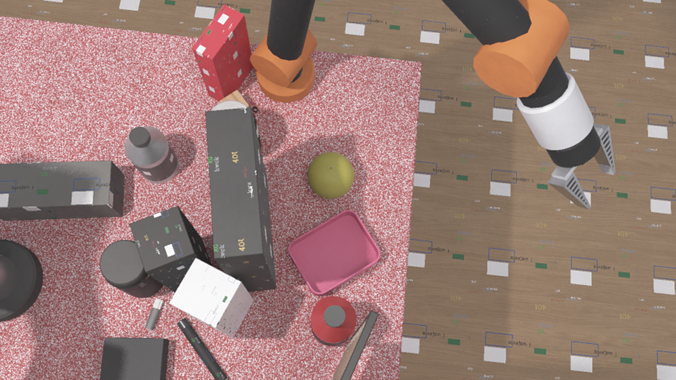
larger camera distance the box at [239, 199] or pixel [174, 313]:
Pixel [174, 313].
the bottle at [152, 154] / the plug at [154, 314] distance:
25 cm.
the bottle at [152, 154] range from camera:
101 cm.
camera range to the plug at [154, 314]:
104 cm.
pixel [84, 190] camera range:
103 cm.
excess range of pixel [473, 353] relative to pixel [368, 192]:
52 cm.
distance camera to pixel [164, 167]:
106 cm.
